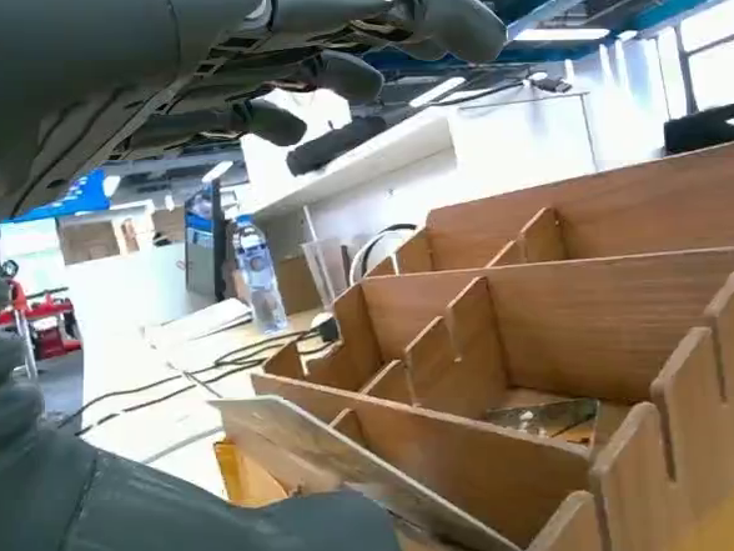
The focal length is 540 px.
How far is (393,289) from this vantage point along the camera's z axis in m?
0.270

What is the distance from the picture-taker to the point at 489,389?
220 mm

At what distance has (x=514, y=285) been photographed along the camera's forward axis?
8.24 inches

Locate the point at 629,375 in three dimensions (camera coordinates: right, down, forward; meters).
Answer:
(0.091, 0.035, 0.183)

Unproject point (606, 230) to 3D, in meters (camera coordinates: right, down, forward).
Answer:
(0.102, -0.019, 0.227)

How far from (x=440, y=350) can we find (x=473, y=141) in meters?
0.375

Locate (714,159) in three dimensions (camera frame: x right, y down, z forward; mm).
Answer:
(125, -42, 189)

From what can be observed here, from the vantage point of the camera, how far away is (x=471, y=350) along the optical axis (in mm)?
215

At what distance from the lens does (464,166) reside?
534 mm

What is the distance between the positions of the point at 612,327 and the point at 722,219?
59mm

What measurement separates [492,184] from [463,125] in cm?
6.5

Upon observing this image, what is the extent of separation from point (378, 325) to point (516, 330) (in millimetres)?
92

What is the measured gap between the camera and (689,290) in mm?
160

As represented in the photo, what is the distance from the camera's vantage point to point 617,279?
177 millimetres

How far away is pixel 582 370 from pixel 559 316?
0.022 metres

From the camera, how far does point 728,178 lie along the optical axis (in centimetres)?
18.7

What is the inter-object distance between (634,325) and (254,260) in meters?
0.857

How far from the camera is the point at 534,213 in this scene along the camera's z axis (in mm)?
254
